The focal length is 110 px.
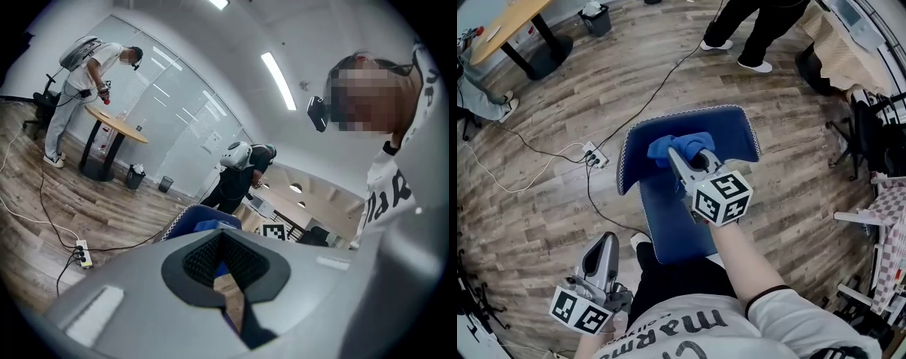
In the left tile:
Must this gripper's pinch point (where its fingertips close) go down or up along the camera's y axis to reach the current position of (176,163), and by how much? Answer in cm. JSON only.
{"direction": "up", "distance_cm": 37.2}

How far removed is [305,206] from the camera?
19.222 ft

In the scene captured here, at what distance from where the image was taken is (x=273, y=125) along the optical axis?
3.329 metres

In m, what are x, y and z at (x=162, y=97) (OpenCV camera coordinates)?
(-1.097, -1.491, 1.518)

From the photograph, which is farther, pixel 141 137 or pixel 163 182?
pixel 163 182

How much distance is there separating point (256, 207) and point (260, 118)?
2.751 m

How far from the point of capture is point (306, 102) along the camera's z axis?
6.195ft

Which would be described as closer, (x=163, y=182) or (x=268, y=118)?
(x=163, y=182)

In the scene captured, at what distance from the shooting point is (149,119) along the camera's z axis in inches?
61.94

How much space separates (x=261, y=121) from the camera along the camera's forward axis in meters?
3.025

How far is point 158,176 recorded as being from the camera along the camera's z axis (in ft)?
6.741

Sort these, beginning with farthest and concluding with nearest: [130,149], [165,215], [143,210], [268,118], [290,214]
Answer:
[290,214], [268,118], [130,149], [165,215], [143,210]

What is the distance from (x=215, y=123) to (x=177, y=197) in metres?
1.880

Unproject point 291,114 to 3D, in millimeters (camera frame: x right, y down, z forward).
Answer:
(2076, -1891, 2554)

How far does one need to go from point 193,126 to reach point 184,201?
63.75 inches

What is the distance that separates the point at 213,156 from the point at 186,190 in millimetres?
1090

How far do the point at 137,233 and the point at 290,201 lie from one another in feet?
27.751

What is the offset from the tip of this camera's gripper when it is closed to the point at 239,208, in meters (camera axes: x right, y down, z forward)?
(0.287, 0.466, 1.613)

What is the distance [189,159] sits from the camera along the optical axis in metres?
2.316

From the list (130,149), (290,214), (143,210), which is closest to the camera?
(143,210)

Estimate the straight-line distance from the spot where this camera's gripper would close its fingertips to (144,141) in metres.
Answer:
1.445

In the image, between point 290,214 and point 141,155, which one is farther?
point 290,214

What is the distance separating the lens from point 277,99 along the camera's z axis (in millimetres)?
2384

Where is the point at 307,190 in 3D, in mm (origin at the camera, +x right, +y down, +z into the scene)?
(5622, 878, 5823)

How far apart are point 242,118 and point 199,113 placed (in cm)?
125.4

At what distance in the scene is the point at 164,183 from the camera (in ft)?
6.263

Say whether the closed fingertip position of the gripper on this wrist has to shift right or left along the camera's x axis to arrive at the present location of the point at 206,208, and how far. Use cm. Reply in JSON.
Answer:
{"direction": "left", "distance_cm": 5.7}
